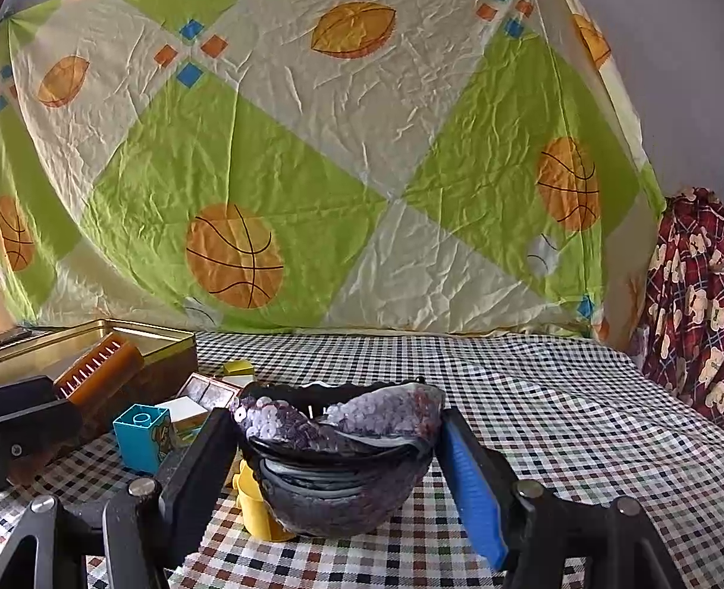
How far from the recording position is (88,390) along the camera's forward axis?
12.8 cm

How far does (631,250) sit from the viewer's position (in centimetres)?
56.5

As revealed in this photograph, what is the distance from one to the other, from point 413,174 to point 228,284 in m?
0.32

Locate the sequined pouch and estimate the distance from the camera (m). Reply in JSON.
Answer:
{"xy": [338, 421], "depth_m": 0.101}

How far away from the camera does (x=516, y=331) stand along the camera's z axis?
0.55m

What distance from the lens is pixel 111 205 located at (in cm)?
49.1

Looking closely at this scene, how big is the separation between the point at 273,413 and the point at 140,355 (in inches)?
3.85

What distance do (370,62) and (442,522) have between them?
0.58 metres

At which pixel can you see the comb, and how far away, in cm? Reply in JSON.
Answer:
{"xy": [97, 373], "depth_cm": 13.4}

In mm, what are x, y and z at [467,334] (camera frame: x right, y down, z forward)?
(167, 62, 555)

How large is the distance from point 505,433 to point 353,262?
329 mm

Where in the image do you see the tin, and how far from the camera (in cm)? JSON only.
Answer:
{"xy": [151, 333], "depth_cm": 40.5}

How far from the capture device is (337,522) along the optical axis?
87 millimetres

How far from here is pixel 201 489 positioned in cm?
7.5

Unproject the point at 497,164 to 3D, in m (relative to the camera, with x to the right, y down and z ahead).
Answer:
(0.213, -0.203, 0.519)

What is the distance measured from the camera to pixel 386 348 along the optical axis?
1.670ft

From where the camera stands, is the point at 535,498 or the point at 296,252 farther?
the point at 296,252

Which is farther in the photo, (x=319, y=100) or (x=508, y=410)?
(x=319, y=100)

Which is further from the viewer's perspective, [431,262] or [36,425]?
[431,262]

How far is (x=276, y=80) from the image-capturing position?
1.589 feet
